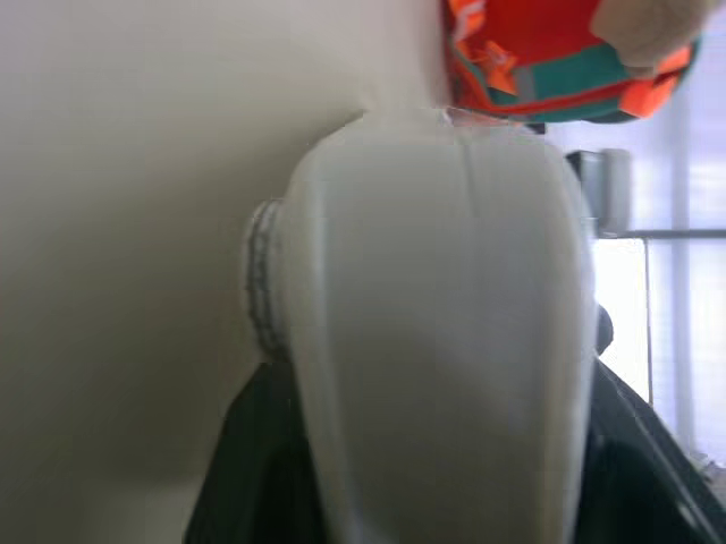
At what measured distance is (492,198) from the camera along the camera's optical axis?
57 millimetres

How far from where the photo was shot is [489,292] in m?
0.055

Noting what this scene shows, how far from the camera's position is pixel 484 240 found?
0.182 ft

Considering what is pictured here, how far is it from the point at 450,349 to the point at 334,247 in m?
0.020

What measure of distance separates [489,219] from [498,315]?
1.2 cm

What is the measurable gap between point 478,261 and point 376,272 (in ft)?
0.042

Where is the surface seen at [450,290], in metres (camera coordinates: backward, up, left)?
(-0.056, -0.002, -0.011)

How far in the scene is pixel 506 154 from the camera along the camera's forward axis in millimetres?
60

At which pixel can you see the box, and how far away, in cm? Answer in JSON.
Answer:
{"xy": [436, 339], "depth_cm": 5.5}

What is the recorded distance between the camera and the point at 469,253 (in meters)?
0.055

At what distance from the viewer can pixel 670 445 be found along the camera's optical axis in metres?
0.061

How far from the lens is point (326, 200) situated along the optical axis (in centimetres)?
6.0

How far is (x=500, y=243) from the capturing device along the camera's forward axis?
0.055 metres

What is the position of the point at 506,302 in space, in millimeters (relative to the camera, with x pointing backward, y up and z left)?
(-55, -3, -18)

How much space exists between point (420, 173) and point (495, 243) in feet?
0.044
